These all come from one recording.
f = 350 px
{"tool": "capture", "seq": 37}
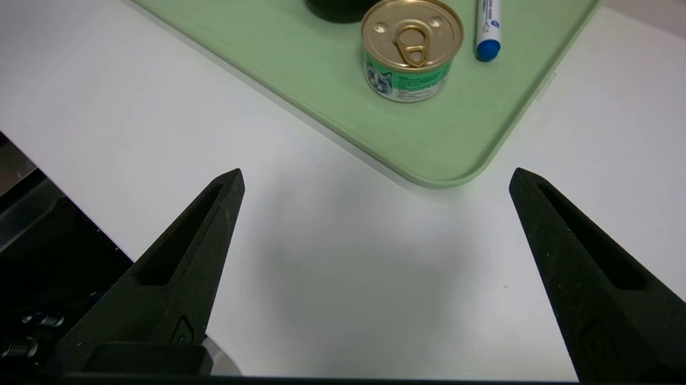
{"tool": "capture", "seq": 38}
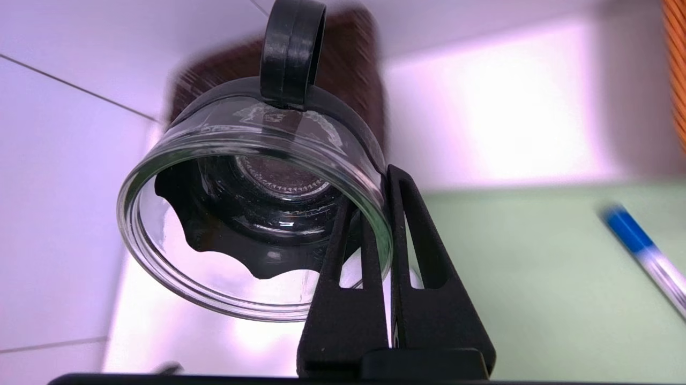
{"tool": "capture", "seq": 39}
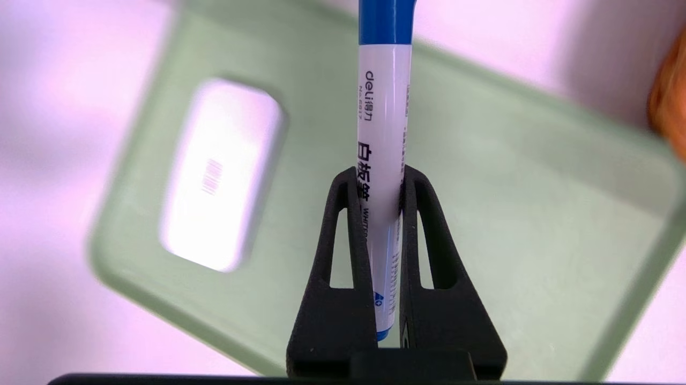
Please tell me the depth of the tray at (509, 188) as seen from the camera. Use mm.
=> 240 mm.
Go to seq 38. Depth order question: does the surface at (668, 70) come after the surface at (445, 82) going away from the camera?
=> Nope.
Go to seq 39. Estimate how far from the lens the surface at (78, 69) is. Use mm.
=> 291 mm.
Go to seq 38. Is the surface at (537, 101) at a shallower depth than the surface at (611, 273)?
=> Nope.
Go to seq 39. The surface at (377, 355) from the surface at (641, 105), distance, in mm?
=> 266 mm.
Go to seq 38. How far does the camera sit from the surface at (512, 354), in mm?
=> 292 mm.
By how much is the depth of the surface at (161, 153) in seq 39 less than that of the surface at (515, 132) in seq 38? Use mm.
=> 55 mm.
